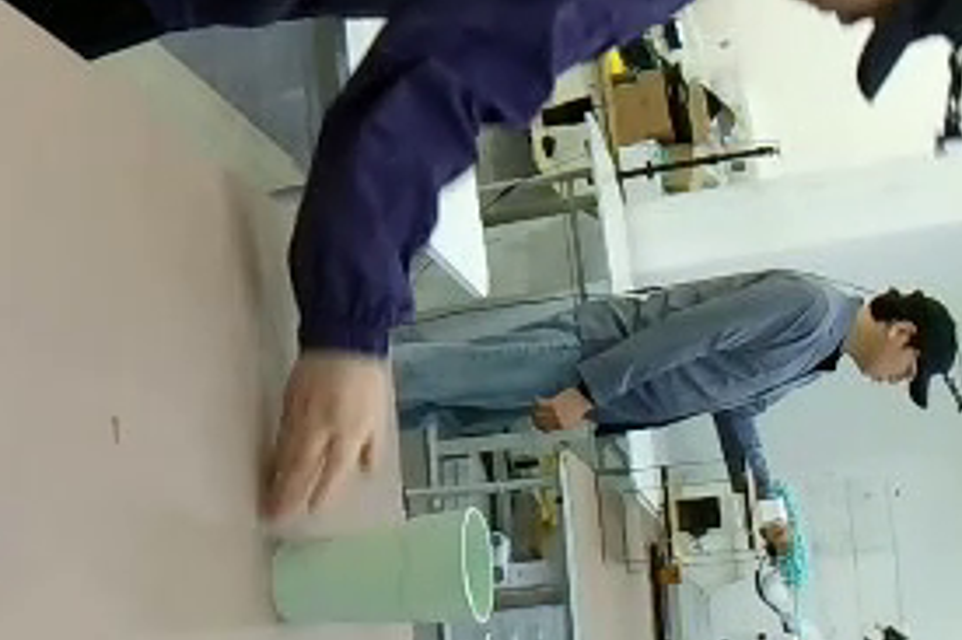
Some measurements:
I'd like the real length of the mint green cup near (418, 571), please. I need it in inches. A rough figure will do. Just the number.
6
How much jaw opening does the mint green cup near (418, 571) require, in inches? A rough figure will do. Just the number.
3
